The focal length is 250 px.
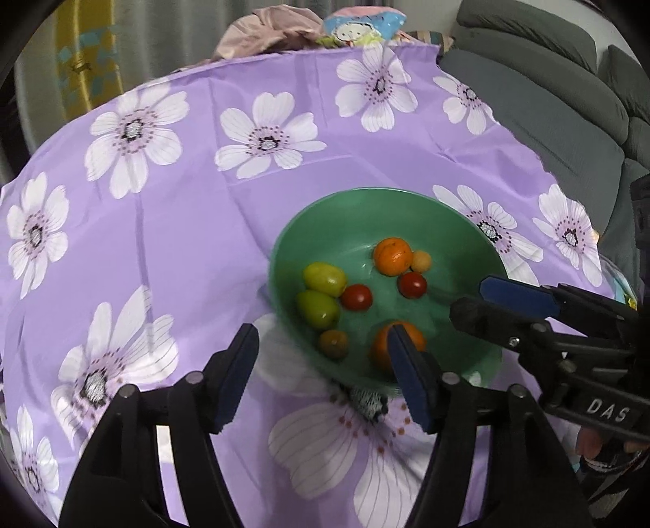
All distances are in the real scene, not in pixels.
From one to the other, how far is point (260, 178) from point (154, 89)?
0.338 metres

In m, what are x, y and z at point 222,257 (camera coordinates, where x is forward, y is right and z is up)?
(0.279, -0.123, 0.010)

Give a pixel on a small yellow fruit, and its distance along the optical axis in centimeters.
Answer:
(421, 261), 26.3 centimeters

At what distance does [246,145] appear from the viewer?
0.469 m

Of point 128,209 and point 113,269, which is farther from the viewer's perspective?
point 128,209

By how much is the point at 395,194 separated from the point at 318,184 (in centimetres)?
16.6

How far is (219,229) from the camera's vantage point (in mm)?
310

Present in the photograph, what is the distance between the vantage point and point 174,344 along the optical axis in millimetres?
190

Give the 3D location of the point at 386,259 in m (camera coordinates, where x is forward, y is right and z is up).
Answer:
(0.256, 0.063, 0.007)

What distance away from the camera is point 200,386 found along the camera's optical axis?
0.222 ft

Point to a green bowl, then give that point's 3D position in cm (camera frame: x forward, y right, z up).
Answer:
(365,211), at (26.6, 4.4, 5.9)

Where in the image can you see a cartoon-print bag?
[358, 24]

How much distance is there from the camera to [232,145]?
451mm

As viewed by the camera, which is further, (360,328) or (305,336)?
(360,328)

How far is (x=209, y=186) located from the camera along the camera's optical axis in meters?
0.386

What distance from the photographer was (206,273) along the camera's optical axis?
0.873 ft

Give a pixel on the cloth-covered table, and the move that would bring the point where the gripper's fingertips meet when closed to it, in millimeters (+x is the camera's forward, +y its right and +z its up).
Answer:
(183, 227), offset (192, -211, 92)

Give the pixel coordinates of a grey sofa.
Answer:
(548, 101)

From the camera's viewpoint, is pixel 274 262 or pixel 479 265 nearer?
pixel 274 262

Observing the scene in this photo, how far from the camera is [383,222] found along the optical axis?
274 mm

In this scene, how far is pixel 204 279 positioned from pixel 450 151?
1.985 feet

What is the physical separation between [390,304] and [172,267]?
267mm
